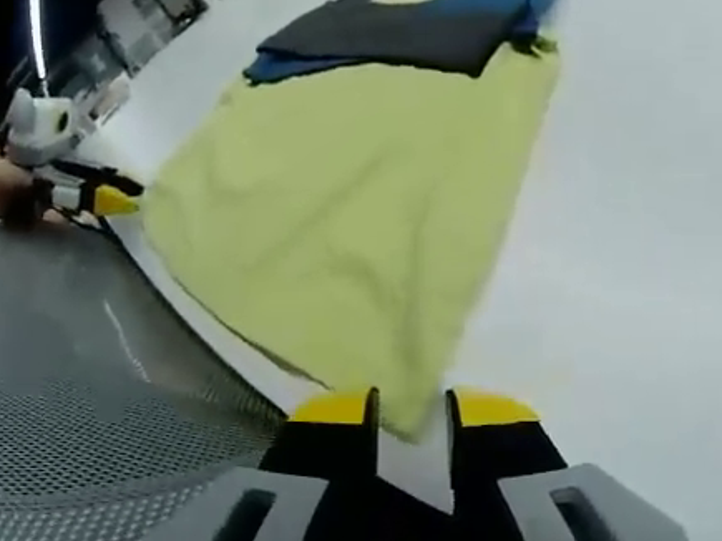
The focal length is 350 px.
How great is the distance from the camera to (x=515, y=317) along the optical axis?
0.123 meters

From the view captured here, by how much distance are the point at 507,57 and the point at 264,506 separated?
0.832 feet

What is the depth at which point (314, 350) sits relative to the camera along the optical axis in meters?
0.156

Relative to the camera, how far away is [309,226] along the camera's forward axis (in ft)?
0.629

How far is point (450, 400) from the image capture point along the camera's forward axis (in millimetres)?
101

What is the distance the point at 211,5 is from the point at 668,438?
1.957 metres

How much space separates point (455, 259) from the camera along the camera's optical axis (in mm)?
141

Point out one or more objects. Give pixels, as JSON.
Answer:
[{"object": "grey mesh chair", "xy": [67, 385]}]

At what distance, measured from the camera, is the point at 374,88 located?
9.06 inches

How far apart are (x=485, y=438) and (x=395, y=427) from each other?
2.01 inches

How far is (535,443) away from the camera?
7.3 cm

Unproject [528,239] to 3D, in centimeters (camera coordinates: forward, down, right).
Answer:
(13.4, -1.2, 6.9)

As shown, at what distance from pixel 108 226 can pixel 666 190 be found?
21.54 inches

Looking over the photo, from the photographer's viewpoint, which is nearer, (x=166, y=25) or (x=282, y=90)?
(x=282, y=90)

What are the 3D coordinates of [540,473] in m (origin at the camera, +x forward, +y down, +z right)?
(0.061, 0.047, 0.037)

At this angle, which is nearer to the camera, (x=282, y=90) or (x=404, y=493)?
(x=404, y=493)

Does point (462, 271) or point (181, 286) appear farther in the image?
point (181, 286)

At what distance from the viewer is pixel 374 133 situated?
0.670ft
